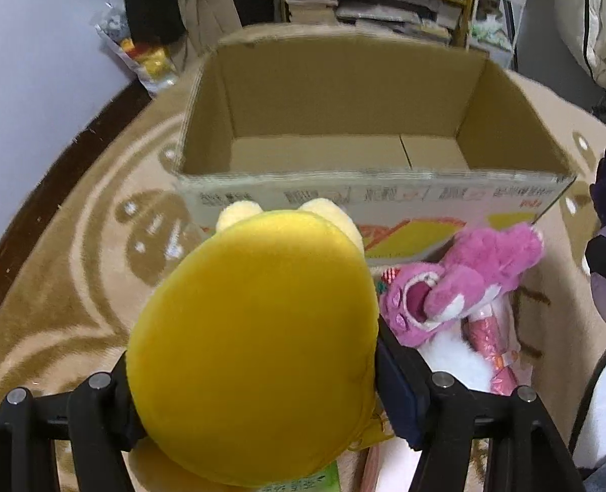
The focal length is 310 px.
checking depth order, pixel (x=177, y=412) or pixel (x=435, y=238) nearer the camera?
Pixel (x=177, y=412)

Checking: how far is pixel (x=219, y=150) from pixel (x=152, y=320), in centimeters?
18.6 cm

Camera-to-pixel (x=152, y=320) range, in centimeters?
6.9 cm

What is the depth value of pixel (x=219, y=150), in centimeters?
22.8 cm

How far apart, point to point, are pixel (x=435, y=238) and pixel (x=226, y=434), in centimeters?
17.9 cm

What depth does the camera see pixel (x=322, y=91) at, in centimeters?
24.6 cm

Pixel (x=177, y=412) is how far from pixel (x=322, y=91), in centimeters?
25.6 cm

